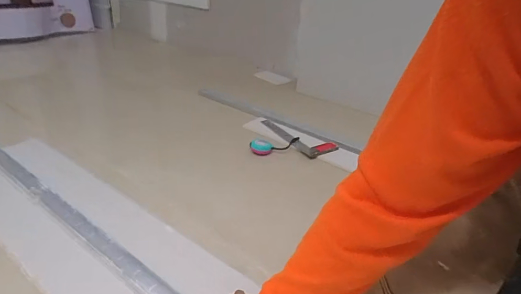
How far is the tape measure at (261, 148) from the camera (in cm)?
107.4
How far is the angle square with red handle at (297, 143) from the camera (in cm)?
118.5
